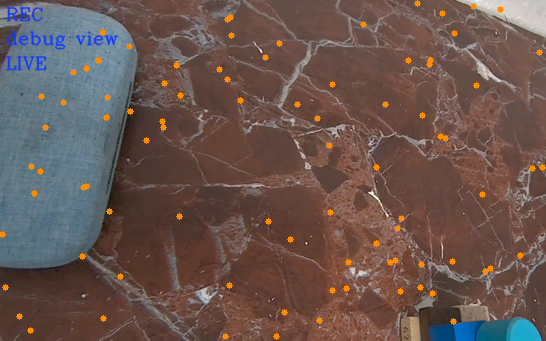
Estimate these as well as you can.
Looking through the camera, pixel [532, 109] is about 0.41 meters away.
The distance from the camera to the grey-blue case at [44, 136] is 0.24 meters.
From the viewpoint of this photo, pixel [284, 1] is 0.37 meters away.
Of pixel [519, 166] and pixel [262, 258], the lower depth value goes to pixel [262, 258].
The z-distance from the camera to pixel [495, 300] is 0.30 meters.
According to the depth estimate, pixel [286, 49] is 0.35 meters from the camera.
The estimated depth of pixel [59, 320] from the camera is 0.24 meters.
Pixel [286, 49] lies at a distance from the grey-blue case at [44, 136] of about 0.20 meters.
